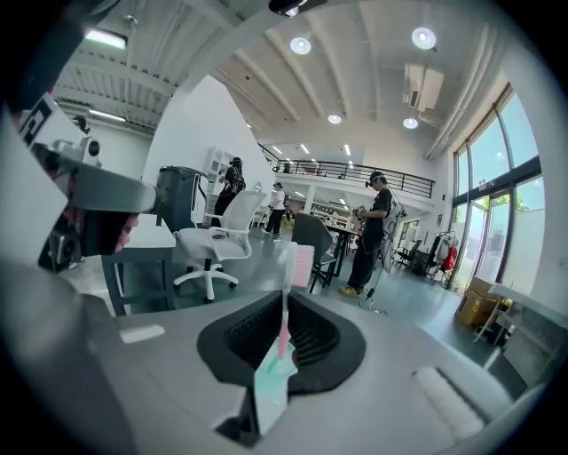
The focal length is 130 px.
Which is the more faraway one, the spot at pixel (343, 124) or the spot at pixel (259, 248)?
the spot at pixel (343, 124)
From the camera's viewpoint, is the spot at pixel (319, 223) closer in than the spot at pixel (252, 122)?
yes
In this photo, does the spot at pixel (311, 206) lie less than 9 meters from the point the shot was taken from?
yes
Is the spot at pixel (251, 145) nearer to the point the photo was taken from than the spot at pixel (272, 149)?
yes
